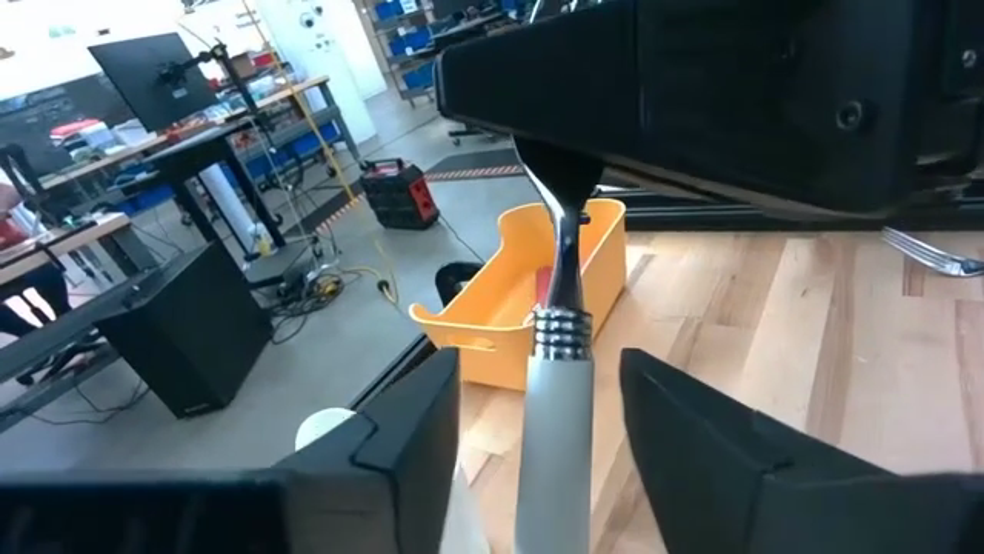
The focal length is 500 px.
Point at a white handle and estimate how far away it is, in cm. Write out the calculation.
Location: (555, 468)
Edges: (522, 455), (591, 457)
Size in pixels = sqrt((591 - 522)^2 + (457 - 455)^2) = 69 px
Real size: about 1.4 cm
Depth = focal length * real size / size in pixels = 500 * 1.4 / 69 = 10.1 cm
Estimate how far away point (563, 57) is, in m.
0.09
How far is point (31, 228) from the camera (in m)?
2.27
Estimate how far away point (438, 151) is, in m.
4.60
